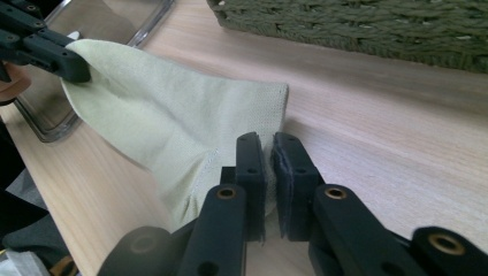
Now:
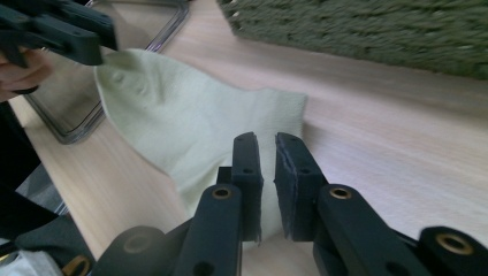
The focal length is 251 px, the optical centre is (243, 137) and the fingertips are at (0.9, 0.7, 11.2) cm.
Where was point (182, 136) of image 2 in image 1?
[162, 133]
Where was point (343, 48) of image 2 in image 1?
[334, 39]
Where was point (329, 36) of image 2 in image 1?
[319, 26]
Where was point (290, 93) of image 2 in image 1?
[270, 84]
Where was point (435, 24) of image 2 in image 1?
[432, 13]
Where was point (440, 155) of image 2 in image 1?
[435, 156]
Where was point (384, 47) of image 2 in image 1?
[378, 38]
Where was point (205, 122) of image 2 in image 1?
[185, 118]
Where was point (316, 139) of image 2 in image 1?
[303, 138]
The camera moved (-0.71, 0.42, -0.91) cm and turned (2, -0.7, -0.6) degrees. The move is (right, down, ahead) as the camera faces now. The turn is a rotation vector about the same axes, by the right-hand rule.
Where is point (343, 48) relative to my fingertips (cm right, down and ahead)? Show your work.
Same point in image 1: (334, 39)
Lens distortion: small
With the camera's turn undone = (334, 39) rotated by (-2, 0.7, 0.6) degrees = (337, 50)
Parallax in x = 337 − 343 = -6 px, too small to triangulate
Estimated depth ≈ 15.8 cm
Right of the camera = (x − centre x) × depth / focal length = (343 − 243) × 15.8 / 251 = 6.3 cm
Down from the camera = (y − centre y) × depth / focal length = (48 − 137) × 15.8 / 251 = -5.6 cm
From the fingertips = (right, down, depth) − fingertips = (6.3, -5.6, 15.8) − (0.9, 0.7, 11.2) = (5.4, -6.3, 4.6) cm
Would the fingertips close on that exact spot? no
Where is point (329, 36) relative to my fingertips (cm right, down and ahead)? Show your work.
Same point in image 1: (319, 26)
Lens distortion: small
With the camera's turn undone = (319, 26) rotated by (-2, 0.7, 0.6) degrees = (322, 37)
Parallax in x = 322 − 329 = -7 px, too small to triangulate
Estimated depth ≈ 15.7 cm
Right of the camera = (x − centre x) × depth / focal length = (329 − 243) × 15.7 / 251 = 5.4 cm
Down from the camera = (y − centre y) × depth / focal length = (36 − 137) × 15.7 / 251 = -6.3 cm
From the fingertips = (right, down, depth) − fingertips = (5.4, -6.3, 15.7) − (0.9, 0.7, 11.2) = (4.5, -7.0, 4.5) cm
Would the fingertips close on that exact spot? no
